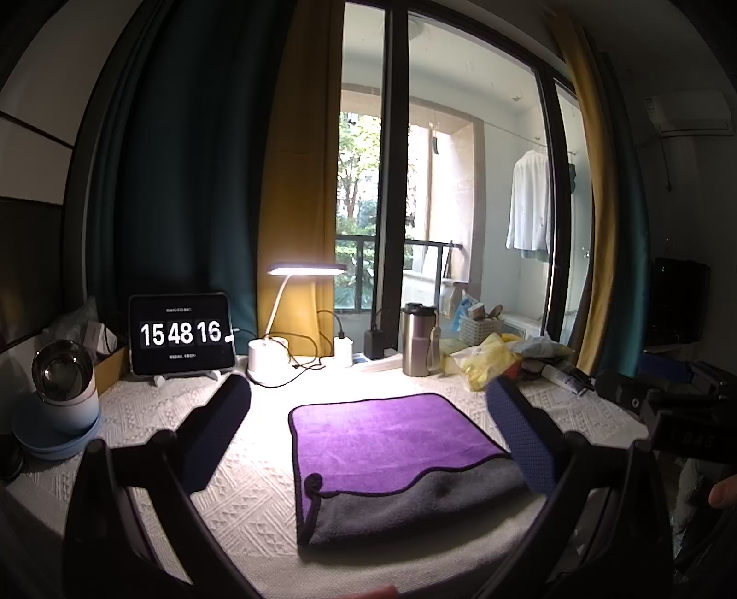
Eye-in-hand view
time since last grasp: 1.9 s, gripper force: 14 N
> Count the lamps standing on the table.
There is one lamp on the table.
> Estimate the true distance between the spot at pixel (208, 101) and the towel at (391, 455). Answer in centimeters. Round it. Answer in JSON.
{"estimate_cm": 81}
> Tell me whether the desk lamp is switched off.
No, the desk lamp is lit.
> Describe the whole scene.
A table with a pale patterned cover stands in front of tall glass doors framed by dark green and mustard curtains. On it are a purple and grey cloth with one edge folded over, a screen showing a clock, a lamp, a metal tumbler, stacked bowls and some plastic bags. Two dark gripper jaws reach in from the bottom, and clothing hangs on the balcony beyond the glass.
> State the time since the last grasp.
The time since the last grasp is 1.9 s.
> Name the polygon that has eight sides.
An octagon
